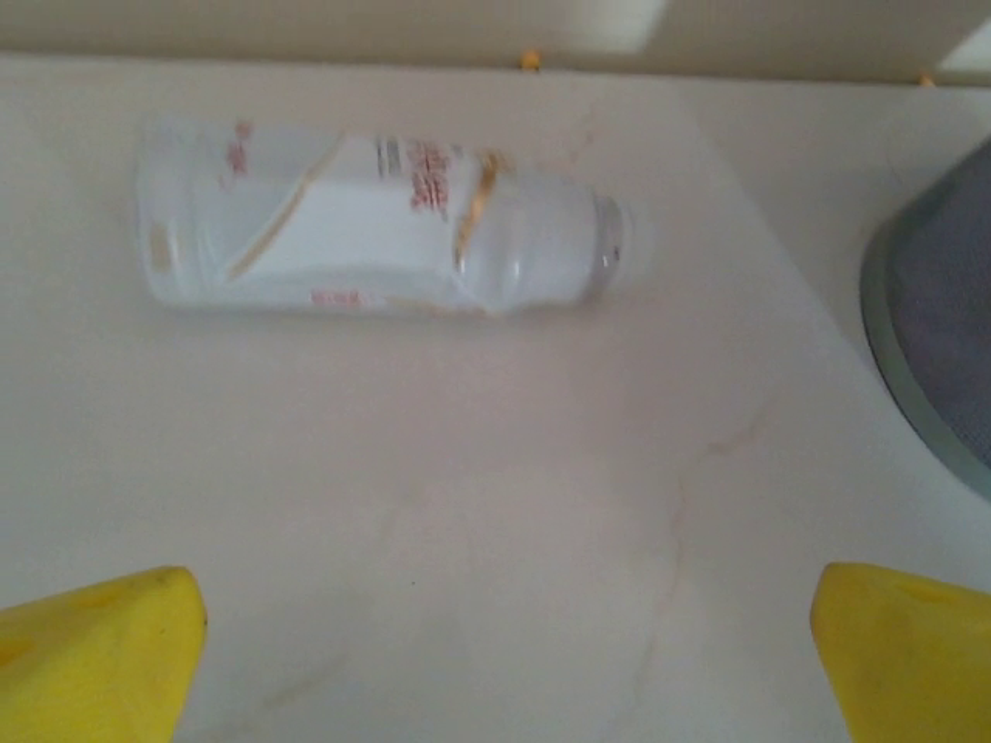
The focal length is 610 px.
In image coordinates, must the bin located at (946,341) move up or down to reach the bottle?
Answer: Up
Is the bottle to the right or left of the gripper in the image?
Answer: Left
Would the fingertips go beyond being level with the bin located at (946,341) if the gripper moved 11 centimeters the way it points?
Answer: No
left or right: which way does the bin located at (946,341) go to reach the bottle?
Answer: Left
